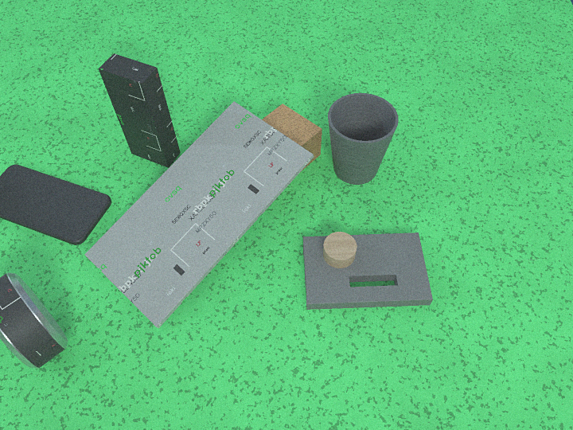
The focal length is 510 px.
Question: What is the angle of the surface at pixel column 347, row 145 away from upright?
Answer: 8 deg

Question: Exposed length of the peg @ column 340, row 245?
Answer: 1.7 centimeters

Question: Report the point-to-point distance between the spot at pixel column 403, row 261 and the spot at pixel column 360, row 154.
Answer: 11.9 centimeters

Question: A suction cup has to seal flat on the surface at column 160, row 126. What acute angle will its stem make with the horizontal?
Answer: 1 deg

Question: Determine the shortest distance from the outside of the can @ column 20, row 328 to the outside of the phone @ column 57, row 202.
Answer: 7.0 centimeters

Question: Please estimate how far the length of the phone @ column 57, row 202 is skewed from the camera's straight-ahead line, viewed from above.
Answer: 67 deg

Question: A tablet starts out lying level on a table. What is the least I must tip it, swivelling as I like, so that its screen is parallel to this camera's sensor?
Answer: 35 deg

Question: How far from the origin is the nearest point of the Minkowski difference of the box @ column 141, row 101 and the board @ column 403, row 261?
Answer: 18.9 centimeters

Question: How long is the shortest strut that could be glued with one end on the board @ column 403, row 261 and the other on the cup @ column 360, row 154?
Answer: 7.4 centimeters

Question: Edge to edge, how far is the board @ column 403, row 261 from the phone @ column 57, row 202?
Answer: 22.1 centimeters

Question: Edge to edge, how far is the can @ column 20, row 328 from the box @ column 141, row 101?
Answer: 19.8 centimeters

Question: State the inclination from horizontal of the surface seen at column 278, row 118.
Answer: 0 deg

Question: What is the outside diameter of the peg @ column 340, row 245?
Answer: 3.3 centimeters

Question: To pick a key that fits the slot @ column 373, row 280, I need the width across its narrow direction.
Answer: 1.2 centimeters

